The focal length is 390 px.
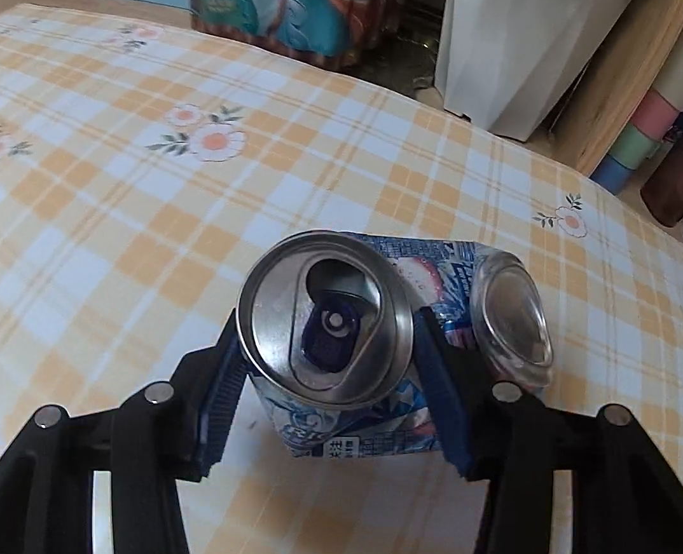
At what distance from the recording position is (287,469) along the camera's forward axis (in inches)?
5.76

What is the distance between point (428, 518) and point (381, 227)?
156 mm

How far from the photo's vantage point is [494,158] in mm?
283

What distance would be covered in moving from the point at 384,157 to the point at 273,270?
174mm

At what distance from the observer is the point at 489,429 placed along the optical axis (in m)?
0.075

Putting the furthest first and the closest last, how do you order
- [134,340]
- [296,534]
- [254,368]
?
[134,340] > [296,534] > [254,368]

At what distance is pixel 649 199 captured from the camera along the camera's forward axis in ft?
1.146

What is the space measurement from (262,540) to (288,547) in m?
0.010

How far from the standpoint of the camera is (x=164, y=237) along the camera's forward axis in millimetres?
190

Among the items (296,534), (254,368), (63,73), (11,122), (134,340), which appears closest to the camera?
(254,368)

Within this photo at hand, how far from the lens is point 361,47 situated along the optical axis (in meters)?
0.343

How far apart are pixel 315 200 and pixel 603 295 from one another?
0.676 ft

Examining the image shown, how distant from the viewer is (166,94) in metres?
0.251

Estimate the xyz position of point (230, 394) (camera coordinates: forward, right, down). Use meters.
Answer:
(0.095, -0.028, 0.031)

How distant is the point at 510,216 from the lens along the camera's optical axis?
0.250 meters

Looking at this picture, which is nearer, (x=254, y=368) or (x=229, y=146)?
(x=254, y=368)

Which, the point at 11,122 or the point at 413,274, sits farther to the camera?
the point at 11,122

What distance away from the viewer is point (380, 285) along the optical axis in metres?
0.117

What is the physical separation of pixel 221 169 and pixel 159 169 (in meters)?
0.039

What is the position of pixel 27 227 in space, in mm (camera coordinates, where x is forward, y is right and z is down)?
(172, -182, -22)

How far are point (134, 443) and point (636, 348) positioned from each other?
11.15 inches

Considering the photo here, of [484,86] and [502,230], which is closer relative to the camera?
[502,230]

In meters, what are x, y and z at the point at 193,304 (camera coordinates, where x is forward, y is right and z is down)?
(0.176, -0.069, 0.014)
